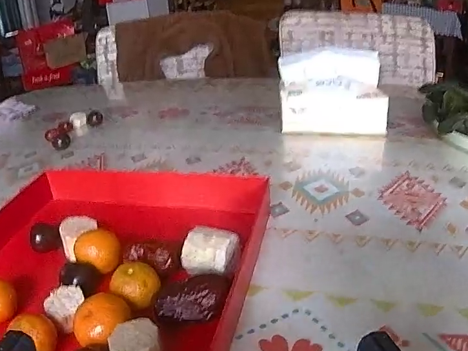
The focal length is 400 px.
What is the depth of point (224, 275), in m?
0.249
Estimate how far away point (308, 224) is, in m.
0.324
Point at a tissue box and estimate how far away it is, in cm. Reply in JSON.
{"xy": [315, 107], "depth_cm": 45.8}
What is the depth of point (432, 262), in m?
0.263
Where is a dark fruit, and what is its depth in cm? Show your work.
Location: (82, 276)
Edge pixels: (62, 267), (99, 286)
Apparent size = √((99 - 62)² + (286 - 267)²) = 42 px
Real size ≈ 2.9 cm
Distance from the camera = focal length × real size / apparent size = 400 × 2.9 / 42 = 27.6 cm
